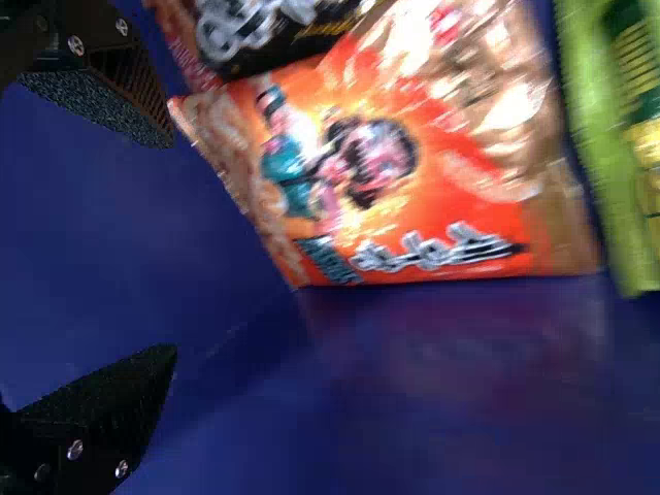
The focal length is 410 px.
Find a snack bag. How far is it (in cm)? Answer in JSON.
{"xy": [397, 160], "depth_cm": 20.7}
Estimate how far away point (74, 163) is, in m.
0.246
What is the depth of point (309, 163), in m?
0.235
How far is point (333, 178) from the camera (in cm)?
23.2
